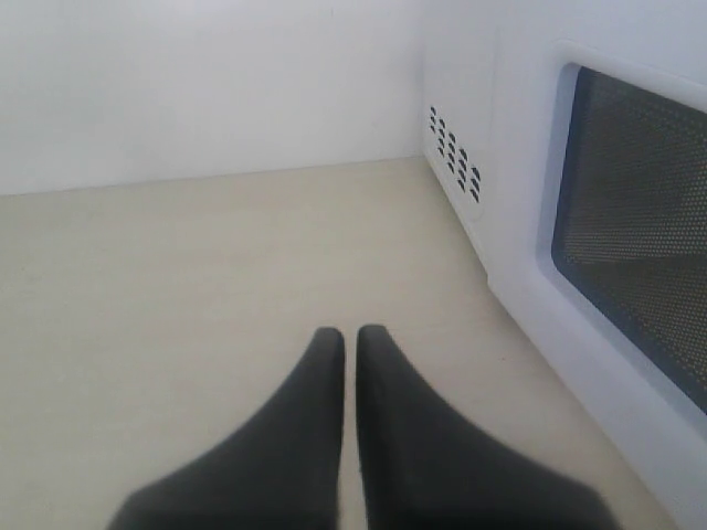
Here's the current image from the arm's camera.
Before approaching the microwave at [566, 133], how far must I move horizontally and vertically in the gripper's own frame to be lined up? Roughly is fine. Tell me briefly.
You'd move 12 centimetres to the right and 2 centimetres up.

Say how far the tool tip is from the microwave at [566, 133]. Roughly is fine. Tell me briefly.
It measures 24 centimetres.

